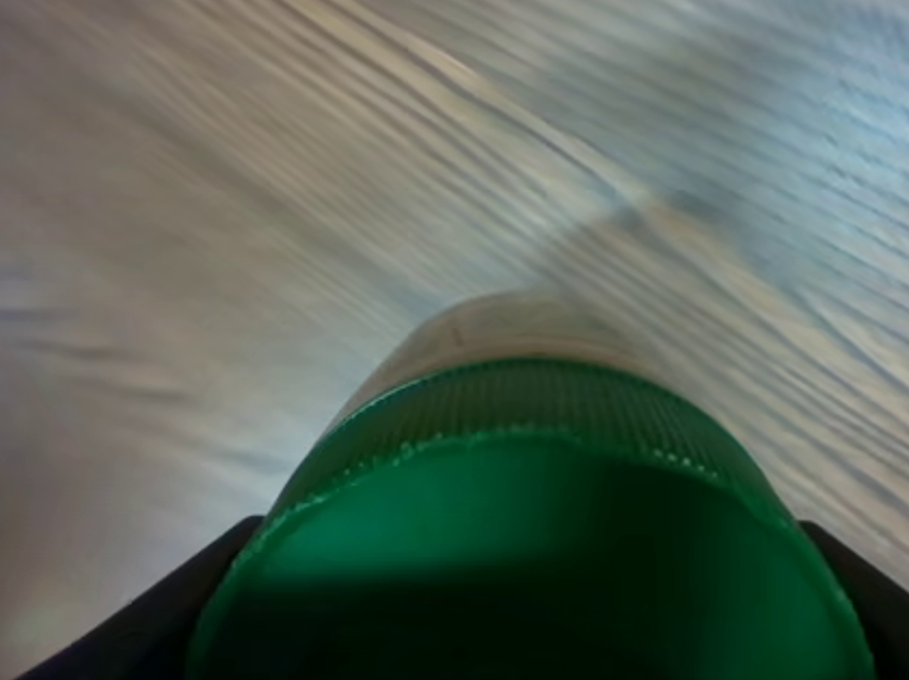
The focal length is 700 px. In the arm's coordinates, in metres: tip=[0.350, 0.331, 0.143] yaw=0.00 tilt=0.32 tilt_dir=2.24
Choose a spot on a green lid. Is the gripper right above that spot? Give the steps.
Green lid: pixel (530, 536)
Going straight down, the gripper lands at: (630, 329)
Offset right in the image ≈ 0.004 m
Offset up in the image ≈ 0.017 m (measured parallel to the ground, though from here the point appears below the landing spot)
Image right, in the arm's axes = (cos(yaw), sin(yaw)) = (cos(0.00), sin(0.00)) = (1.000, 0.000)
Image up, in the arm's axes = (-sin(yaw), cos(yaw)) = (0.000, 1.000)
Move = offset right × image right + offset up × image up = 0.004 × (1.000, 0.000) + 0.017 × (0.000, 1.000) = (0.004, 0.017) m
Goal = tip + move = (0.350, 0.331) + (0.004, 0.017) = (0.354, 0.348) m
Distance to move = √(0.004² + 0.017²) = 0.017 m
Lined up (within 0.02 m)? 0.017 < 0.02, so yes
